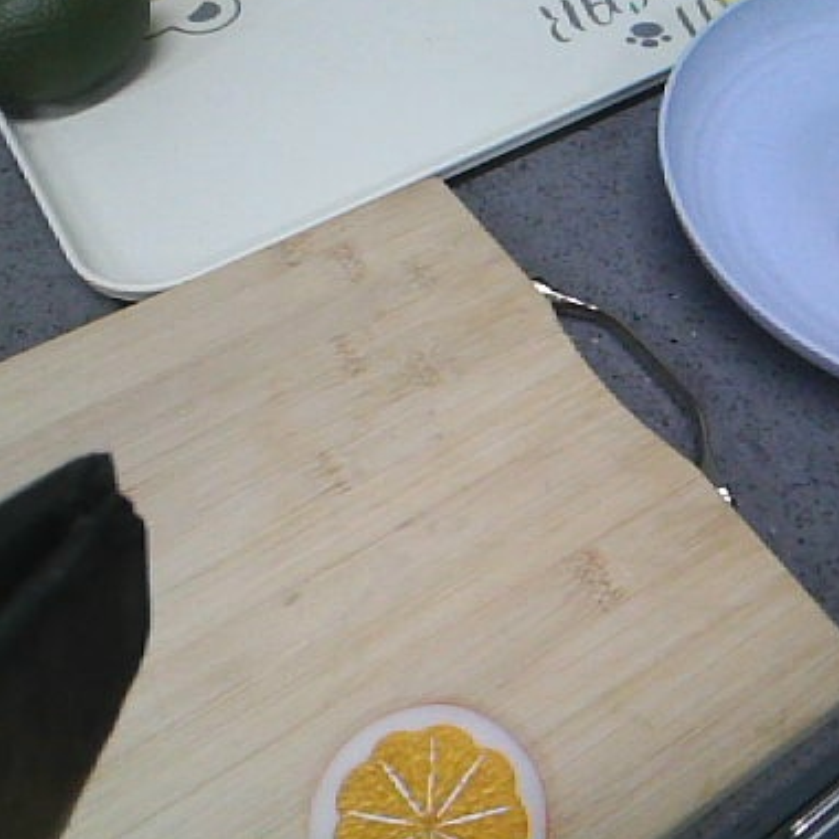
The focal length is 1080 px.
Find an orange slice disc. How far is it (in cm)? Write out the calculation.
Position in the image: (431, 798)
Edges: (314, 794), (544, 794)
Size in pixels = 544 - 314 = 230 px
True size ≈ 5.8 cm
Depth = focal length × true size / size in pixels = 1080 × 5.8 / 230 = 27.2 cm
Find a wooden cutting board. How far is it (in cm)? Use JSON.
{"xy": [352, 535], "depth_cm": 32.2}
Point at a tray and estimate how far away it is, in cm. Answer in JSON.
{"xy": [416, 49], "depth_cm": 49.7}
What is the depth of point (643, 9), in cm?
51.4
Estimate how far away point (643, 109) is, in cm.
47.2
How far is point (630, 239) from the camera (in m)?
0.421
